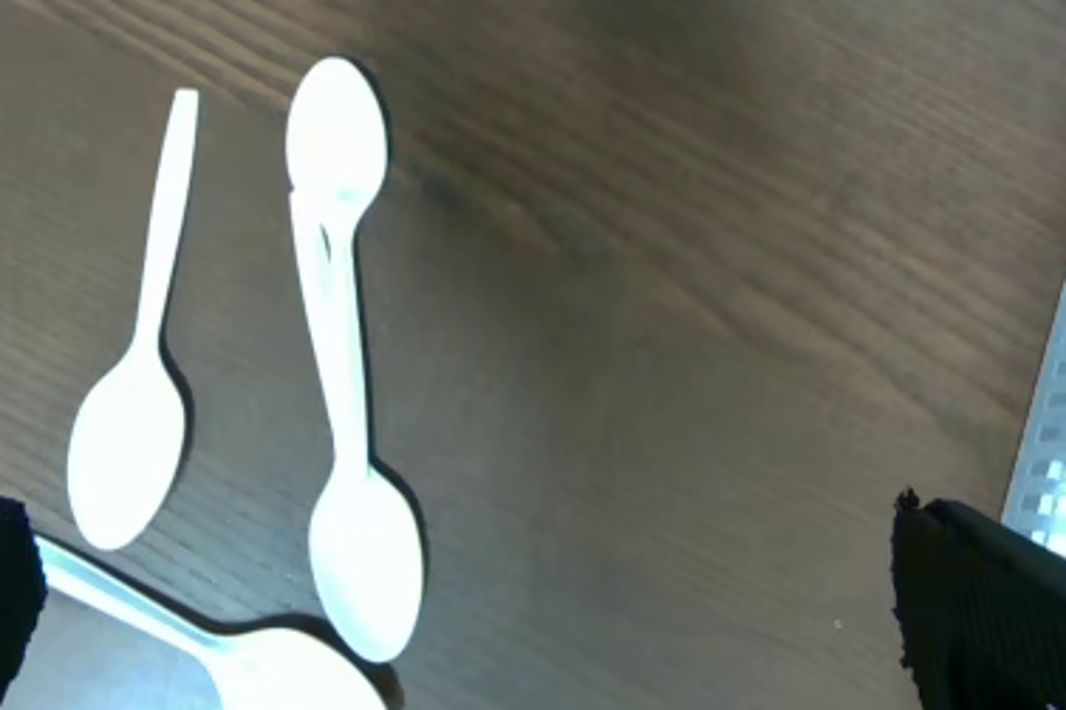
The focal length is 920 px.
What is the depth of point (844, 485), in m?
0.34
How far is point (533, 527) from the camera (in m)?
0.33
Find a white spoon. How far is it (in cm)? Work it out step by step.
Location: (366, 521)
Opposite edges: (323, 60), (375, 661)
Size in the image = √((375 − 323)² + (661 − 60)²) = 603 px
Physical size ≈ 21.9 cm
Distance = focal length × physical size ÷ size in the image = 920 × 21.9 ÷ 603 = 33.4 cm
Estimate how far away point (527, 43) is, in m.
0.38
